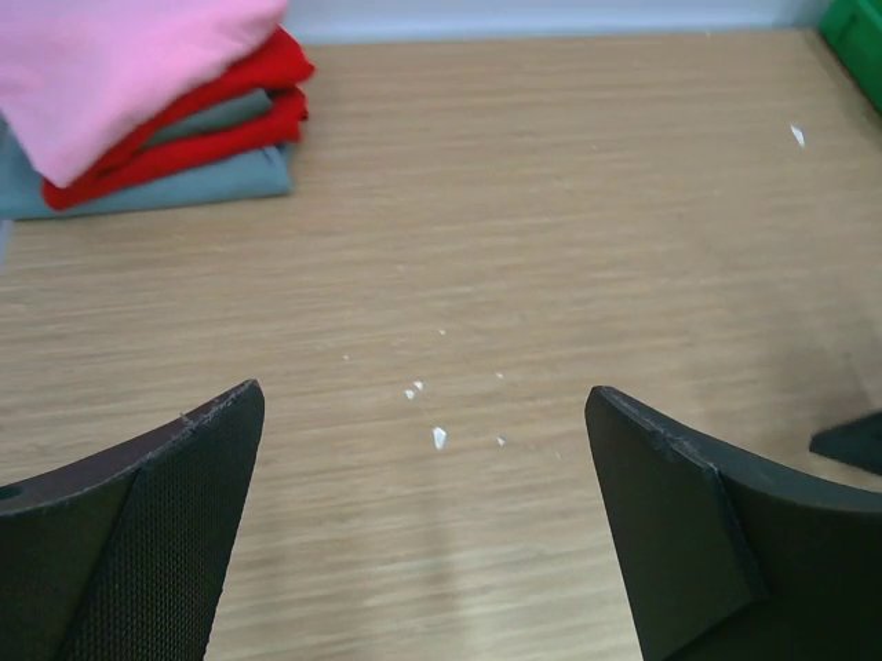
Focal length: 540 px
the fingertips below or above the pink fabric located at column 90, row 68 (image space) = below
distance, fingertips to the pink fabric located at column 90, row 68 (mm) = 427
